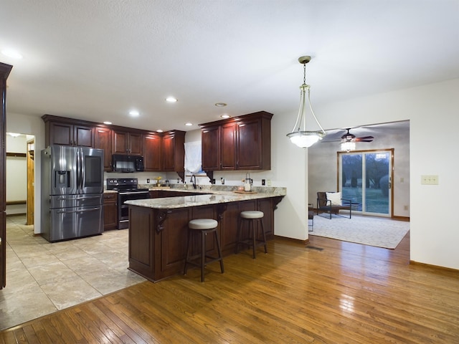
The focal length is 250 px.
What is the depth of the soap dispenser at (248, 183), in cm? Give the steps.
Opposite edges: (248, 172), (247, 191)
True size ≈ 38.1 cm
Size in the image = sqrt((248 - 247)^2 + (191 - 172)^2) = 19 px
Distance from the camera = focal length * true size / size in the image = 250 * 38.1 / 19 = 501.3 cm
